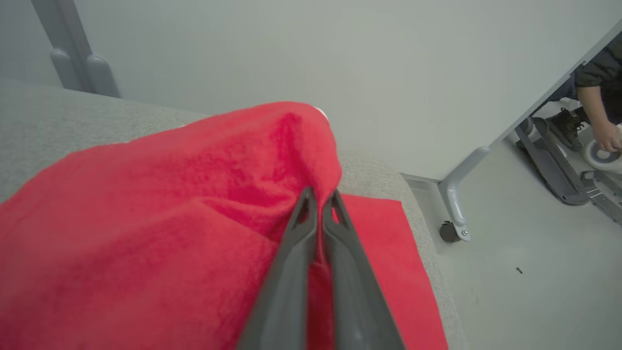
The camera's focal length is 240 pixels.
Could you tell me how far apart point (264, 47) and point (429, 138) really are? Give it in centimeters. A rough figure will do.
about 48 centimetres
Which has the larger distance to the camera, point (283, 44) or point (429, 138)?
point (429, 138)
closest to cam between point (536, 271) and point (299, 86)?
point (299, 86)
Need depth of point (530, 174) from the camera. Give it in centimeters. A rough figure will do.
about 111 centimetres
please estimate depth for point (305, 73)
Give it in centimeters. A rough figure will do.
about 50 centimetres
